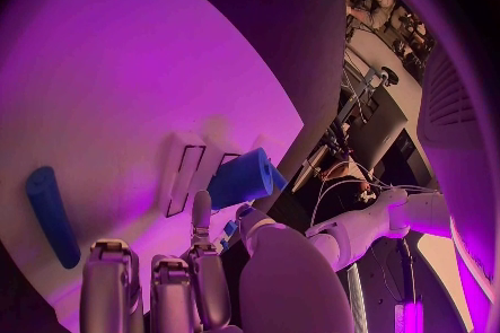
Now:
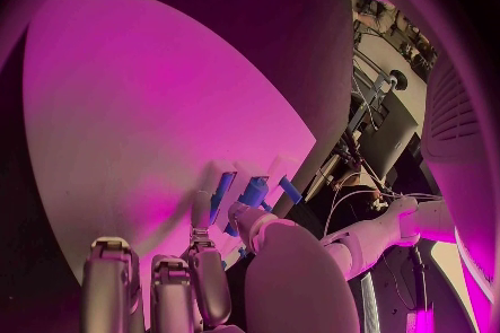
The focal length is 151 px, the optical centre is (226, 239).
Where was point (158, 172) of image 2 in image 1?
[104, 147]
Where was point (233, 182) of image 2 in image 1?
[202, 157]
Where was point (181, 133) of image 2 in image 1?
[129, 96]
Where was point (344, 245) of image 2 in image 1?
[332, 236]
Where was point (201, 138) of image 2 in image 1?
[158, 103]
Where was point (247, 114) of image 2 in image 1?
[220, 77]
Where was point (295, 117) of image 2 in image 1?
[280, 92]
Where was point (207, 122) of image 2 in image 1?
[164, 82]
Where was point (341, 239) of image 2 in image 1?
[328, 230]
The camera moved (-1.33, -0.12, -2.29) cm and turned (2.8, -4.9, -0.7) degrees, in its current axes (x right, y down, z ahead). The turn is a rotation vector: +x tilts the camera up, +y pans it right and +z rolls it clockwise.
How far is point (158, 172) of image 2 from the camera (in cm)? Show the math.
Same point in image 1: (104, 147)
Lens distortion: too large to triangulate
Estimated depth: about 8.6 cm
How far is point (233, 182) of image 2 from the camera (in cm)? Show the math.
Same point in image 1: (202, 157)
Lens distortion: too large to triangulate
Estimated depth: about 13.3 cm
